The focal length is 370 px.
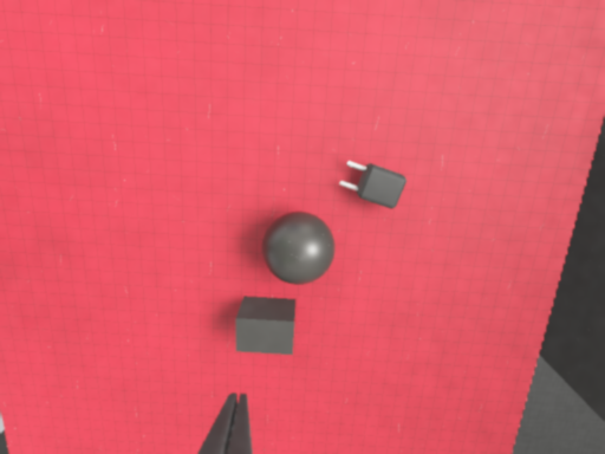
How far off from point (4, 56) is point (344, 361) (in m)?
0.44

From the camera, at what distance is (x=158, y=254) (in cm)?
37.9

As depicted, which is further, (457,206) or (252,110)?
(457,206)

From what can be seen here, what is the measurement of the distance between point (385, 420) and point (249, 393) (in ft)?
0.53

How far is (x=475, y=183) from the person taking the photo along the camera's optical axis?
355 millimetres

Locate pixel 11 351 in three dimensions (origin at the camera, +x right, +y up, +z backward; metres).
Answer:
(-0.322, -0.138, -0.414)

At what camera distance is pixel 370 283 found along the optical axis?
385 millimetres

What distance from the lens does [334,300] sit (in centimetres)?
39.1

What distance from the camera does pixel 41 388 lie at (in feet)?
1.40

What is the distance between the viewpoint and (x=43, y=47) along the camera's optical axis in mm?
326

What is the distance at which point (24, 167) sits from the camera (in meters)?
0.36

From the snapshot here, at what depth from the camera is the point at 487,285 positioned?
0.38 meters

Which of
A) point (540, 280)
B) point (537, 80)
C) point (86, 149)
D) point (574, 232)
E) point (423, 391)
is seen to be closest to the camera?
point (537, 80)

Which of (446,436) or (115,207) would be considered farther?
(446,436)

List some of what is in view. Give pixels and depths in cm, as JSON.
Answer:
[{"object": "plug", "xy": [378, 185], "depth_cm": 33.0}, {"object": "ball", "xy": [298, 247], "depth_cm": 30.7}, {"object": "block", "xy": [265, 325], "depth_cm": 34.9}]

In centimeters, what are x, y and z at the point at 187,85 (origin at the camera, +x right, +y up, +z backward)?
(-10.3, 12.6, -33.4)

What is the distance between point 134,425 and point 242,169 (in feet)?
1.09

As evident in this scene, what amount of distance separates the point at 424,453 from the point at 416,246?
263mm
